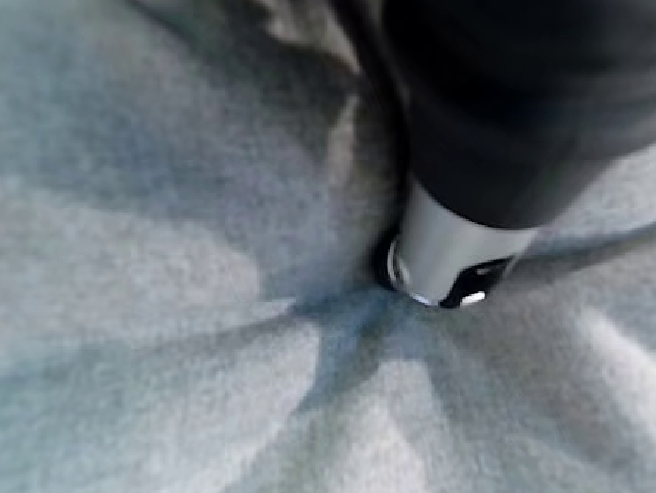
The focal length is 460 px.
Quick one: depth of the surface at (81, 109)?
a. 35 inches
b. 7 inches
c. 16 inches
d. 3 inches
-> d. 3 inches
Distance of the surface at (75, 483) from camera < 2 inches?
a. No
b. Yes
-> a. No
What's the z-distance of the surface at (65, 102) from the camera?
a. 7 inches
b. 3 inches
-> b. 3 inches
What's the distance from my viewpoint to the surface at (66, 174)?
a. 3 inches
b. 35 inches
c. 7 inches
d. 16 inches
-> a. 3 inches
